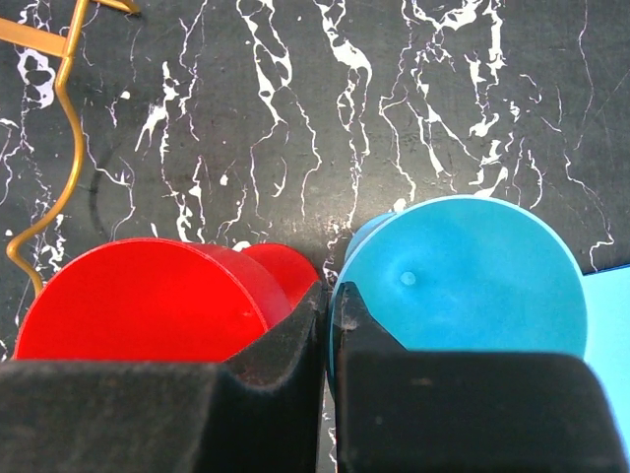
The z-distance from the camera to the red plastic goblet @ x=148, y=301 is 18.0cm.
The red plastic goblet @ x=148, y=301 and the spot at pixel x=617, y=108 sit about 31.5cm from each other.
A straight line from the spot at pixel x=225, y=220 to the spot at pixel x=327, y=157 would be 8.2cm long.
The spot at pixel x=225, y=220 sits 30.2cm from the camera.
